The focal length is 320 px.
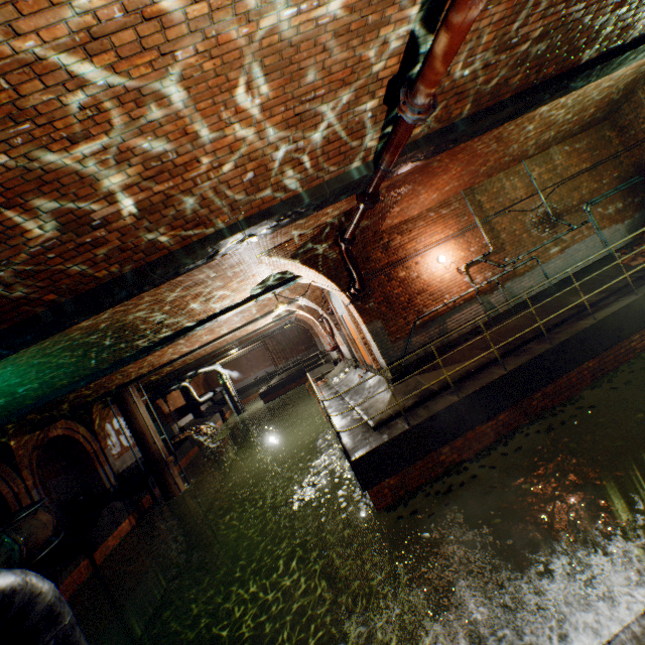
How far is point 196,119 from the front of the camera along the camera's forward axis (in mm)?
2699

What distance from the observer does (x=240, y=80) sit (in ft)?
8.42

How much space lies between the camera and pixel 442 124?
4.46 metres

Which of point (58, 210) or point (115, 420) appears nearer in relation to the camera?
point (58, 210)

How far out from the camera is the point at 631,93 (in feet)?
30.8

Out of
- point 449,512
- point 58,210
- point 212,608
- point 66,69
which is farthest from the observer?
point 212,608

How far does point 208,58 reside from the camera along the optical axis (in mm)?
2285

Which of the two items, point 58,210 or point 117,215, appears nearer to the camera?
point 58,210

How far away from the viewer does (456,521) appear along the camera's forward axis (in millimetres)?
6848

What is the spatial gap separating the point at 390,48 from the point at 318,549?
610 inches

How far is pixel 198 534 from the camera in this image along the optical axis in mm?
15227

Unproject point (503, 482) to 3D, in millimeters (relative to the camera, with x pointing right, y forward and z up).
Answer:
(3924, 6996, -3465)

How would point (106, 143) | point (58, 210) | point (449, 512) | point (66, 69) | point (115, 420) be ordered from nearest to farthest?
1. point (66, 69)
2. point (106, 143)
3. point (58, 210)
4. point (449, 512)
5. point (115, 420)

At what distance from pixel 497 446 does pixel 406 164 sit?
20.0ft

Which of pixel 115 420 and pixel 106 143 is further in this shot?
pixel 115 420

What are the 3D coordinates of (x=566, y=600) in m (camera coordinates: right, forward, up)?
(4.99, 6.59, -5.67)

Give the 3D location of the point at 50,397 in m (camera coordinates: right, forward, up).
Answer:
(-7.11, 8.44, -1.96)

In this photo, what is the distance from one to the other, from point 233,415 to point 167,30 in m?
38.3

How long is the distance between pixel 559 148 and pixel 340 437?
438 inches

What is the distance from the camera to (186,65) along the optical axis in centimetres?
225

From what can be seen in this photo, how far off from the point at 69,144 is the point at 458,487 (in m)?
8.16

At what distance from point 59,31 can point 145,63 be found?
471mm

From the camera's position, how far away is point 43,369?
23.5ft
